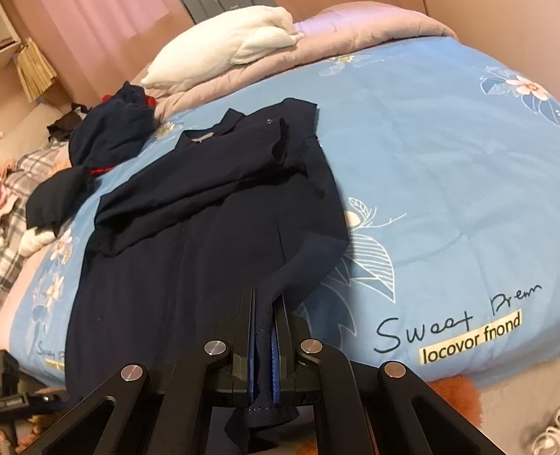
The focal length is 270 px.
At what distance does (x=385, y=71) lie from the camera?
47.8 centimetres

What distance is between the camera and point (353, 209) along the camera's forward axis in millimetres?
282

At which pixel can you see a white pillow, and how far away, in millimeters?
(226,41), 640 millimeters

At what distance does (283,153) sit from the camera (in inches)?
13.79

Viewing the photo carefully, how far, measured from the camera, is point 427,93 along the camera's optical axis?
372 millimetres

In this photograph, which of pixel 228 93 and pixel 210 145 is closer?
pixel 210 145

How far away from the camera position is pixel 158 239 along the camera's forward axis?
37.7 centimetres

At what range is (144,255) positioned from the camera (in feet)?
1.192

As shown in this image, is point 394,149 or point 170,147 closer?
point 394,149

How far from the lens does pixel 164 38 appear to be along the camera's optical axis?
111.6 cm

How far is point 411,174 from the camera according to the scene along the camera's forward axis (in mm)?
280

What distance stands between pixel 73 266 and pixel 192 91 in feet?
2.031

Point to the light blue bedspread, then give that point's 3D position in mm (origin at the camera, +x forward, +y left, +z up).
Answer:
(458, 196), at (237, -186, 31)

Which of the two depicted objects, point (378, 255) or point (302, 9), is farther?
point (302, 9)

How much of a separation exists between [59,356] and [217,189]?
39.2 cm

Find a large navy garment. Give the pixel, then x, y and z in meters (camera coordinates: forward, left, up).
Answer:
(190, 240), at (0.342, 0.117, -0.017)

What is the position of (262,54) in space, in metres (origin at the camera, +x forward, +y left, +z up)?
(0.673, 0.041, 0.500)

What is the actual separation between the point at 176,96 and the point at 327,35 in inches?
20.25

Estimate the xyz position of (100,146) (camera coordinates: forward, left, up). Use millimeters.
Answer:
(698, 564, 260)

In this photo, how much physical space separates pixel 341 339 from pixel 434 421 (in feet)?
0.526
